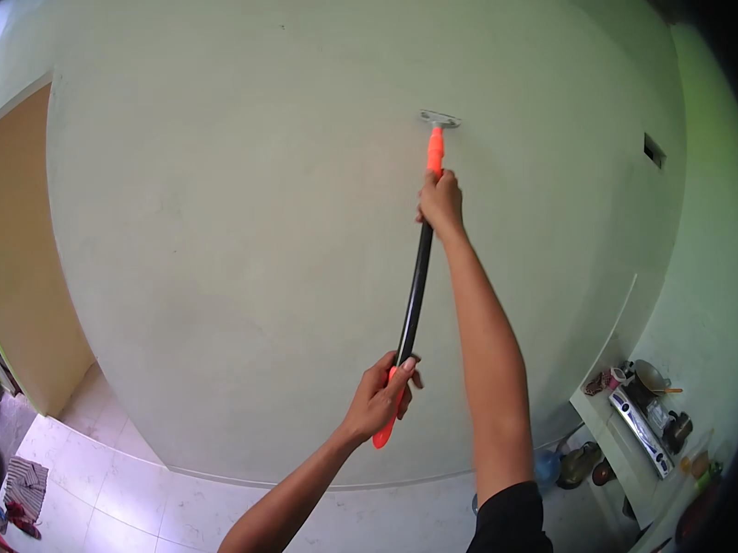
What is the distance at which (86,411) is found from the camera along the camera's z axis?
1.223 m

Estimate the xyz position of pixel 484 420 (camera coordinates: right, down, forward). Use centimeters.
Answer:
(14.4, 17.0, 28.9)

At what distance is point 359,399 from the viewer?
0.355m

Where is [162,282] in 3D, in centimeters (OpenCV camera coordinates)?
(-53.7, 1.6, 60.1)

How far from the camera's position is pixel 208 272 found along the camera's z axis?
2.015 feet

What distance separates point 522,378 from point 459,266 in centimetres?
17.1

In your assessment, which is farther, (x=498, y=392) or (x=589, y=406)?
(x=589, y=406)

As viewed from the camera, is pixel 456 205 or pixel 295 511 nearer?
pixel 295 511

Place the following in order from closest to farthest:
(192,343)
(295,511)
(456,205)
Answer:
(295,511), (456,205), (192,343)

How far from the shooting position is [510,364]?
302 mm

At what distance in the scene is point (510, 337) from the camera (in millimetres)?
321

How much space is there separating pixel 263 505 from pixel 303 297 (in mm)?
497

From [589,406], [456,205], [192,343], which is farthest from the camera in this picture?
[589,406]

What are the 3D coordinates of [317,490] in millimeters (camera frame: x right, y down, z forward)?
(-58, 285, 293)

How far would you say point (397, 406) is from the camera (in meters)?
0.361

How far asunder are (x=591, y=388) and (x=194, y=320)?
185.3cm

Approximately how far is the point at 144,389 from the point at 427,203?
1086 millimetres

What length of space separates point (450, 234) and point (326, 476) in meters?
0.370

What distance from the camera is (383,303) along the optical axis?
0.749 m

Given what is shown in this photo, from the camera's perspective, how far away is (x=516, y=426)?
10.36 inches

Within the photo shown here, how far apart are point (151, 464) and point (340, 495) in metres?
1.157

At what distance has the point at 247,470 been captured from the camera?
110.8 centimetres

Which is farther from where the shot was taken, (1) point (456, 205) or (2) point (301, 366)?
(2) point (301, 366)
